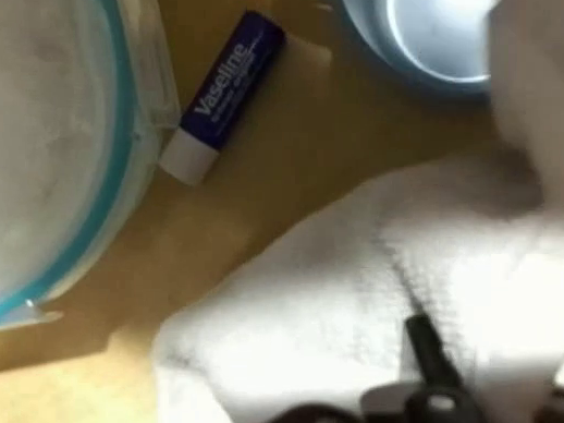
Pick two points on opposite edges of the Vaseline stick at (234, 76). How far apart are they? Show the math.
Real size ≈ 7.1 cm
Edges: (175, 177), (270, 18)
Size in the image = √((270 - 175)² + (177 - 18)²) = 185 px
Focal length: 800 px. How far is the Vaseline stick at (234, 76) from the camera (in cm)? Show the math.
Distance = focal length × real size / size in the image = 800 × 7.1 / 185 = 30.7 cm
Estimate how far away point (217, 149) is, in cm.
31.4
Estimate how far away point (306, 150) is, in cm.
31.9
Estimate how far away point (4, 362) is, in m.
0.35
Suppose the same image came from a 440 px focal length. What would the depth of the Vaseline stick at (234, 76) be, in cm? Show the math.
Distance = focal length × real size / size in the image = 440 × 7.1 / 185 = 16.9 cm
